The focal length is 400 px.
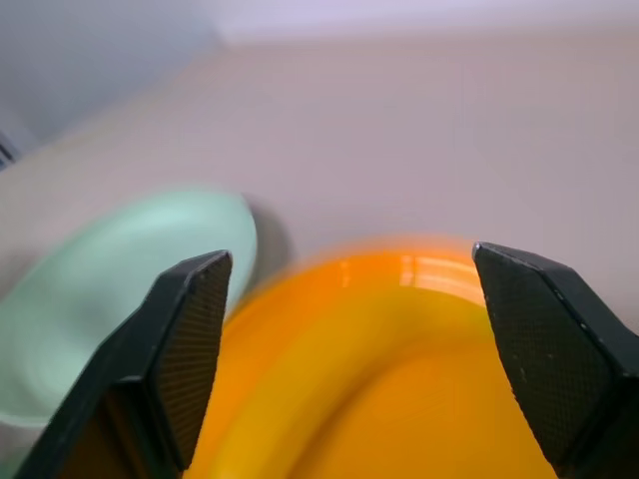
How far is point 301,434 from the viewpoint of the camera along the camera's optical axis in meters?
0.174

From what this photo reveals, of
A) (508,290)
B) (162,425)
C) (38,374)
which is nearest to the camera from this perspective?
(162,425)

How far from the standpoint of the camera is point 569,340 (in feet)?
0.213

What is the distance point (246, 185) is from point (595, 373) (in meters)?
0.301

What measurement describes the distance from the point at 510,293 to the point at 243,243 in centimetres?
20.6

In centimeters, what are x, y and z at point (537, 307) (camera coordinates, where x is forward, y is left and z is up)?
(7.3, -4.2, -1.3)

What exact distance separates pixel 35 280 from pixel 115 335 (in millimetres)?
289

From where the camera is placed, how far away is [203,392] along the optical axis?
0.077m

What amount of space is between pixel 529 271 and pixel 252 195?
0.873 ft

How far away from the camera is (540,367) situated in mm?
73

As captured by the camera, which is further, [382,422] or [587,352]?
[382,422]

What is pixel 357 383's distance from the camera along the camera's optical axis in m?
0.183

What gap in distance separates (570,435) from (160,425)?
6.8cm

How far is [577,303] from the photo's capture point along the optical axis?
0.217ft

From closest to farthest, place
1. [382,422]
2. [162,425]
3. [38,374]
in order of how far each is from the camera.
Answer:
[162,425]
[382,422]
[38,374]

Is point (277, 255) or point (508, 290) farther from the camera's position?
point (277, 255)

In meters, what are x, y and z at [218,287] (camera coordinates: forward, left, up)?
(0.088, 0.022, -0.011)

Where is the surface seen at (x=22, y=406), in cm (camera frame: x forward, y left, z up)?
(21.9, 16.7, -9.5)

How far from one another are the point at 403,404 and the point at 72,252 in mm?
279

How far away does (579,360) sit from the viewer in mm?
63

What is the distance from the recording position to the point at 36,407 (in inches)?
8.72

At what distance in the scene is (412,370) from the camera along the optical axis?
0.593 ft

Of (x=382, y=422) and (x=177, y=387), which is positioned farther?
(x=382, y=422)
